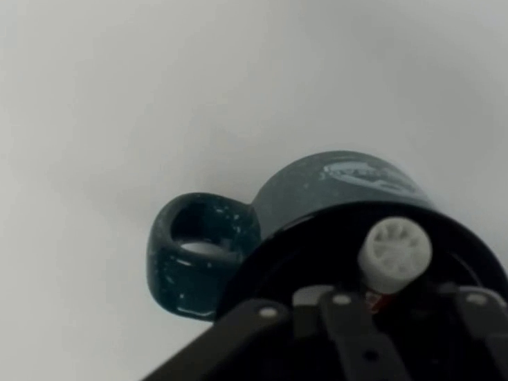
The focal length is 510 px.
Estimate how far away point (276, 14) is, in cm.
21.5
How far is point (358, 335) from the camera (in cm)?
10.5
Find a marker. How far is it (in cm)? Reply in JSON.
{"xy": [395, 251], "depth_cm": 14.5}
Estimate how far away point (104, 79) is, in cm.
22.3
